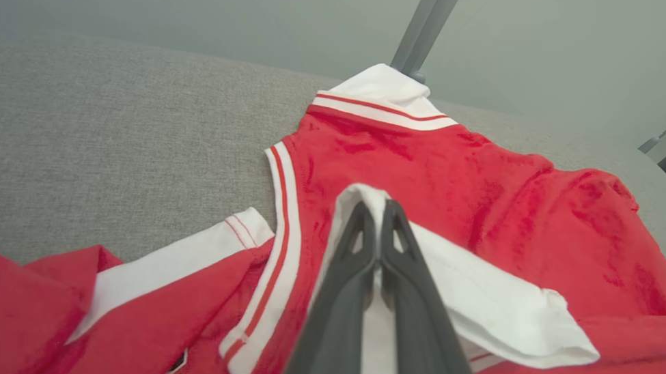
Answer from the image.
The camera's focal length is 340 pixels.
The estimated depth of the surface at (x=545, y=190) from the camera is 0.289m.
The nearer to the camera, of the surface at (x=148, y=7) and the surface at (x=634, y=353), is the surface at (x=634, y=353).
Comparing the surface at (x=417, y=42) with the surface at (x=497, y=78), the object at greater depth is the surface at (x=497, y=78).
